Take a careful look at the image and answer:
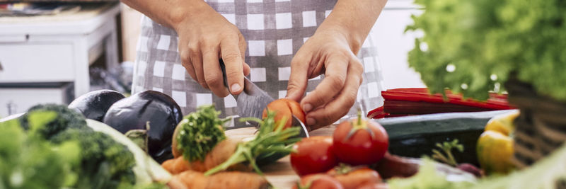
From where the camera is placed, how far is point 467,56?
0.62 metres

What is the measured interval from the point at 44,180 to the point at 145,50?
4.46 feet

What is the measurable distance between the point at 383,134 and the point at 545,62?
0.34m

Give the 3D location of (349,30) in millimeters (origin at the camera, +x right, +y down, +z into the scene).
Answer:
(207, -200, 1585)

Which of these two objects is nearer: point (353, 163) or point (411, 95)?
point (353, 163)

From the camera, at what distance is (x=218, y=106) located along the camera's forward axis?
1822mm

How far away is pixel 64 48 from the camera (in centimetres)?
307

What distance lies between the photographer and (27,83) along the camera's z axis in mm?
3182

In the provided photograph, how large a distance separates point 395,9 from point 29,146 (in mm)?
3787

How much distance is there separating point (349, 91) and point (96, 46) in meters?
2.67

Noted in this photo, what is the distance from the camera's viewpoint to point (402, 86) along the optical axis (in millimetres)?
4332

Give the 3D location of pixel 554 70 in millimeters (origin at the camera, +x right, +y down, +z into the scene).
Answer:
(306, -27, 577)

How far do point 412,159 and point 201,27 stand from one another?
84cm

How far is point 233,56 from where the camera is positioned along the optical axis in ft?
4.54

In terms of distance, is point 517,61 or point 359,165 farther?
point 359,165

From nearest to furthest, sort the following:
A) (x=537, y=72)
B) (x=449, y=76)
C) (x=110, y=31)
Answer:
1. (x=537, y=72)
2. (x=449, y=76)
3. (x=110, y=31)

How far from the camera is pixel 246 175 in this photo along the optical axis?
2.93 ft

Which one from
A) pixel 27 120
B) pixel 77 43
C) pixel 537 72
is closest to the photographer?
pixel 537 72

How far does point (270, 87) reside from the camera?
5.96 feet

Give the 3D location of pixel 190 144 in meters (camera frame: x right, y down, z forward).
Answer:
(-0.17, 0.09, 0.95)

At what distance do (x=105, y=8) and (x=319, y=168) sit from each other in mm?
3270

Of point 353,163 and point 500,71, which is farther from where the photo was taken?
point 353,163

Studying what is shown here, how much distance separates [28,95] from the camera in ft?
10.3
